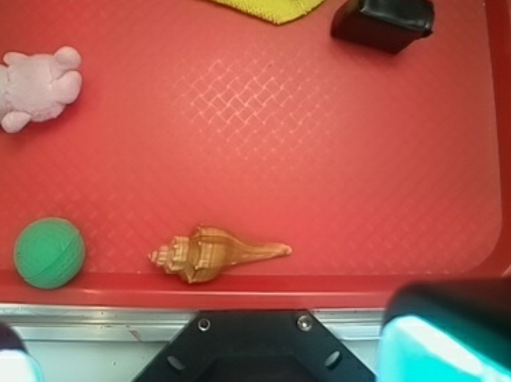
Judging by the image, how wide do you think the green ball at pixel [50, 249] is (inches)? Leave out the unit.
1.6
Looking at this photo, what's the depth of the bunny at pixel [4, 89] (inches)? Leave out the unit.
10.2
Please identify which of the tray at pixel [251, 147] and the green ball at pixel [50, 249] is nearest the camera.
green ball
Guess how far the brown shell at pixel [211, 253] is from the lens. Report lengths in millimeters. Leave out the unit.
257
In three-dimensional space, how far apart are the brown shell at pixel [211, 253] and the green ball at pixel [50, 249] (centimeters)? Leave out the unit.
9.1
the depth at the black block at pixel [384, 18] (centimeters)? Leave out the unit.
26.5
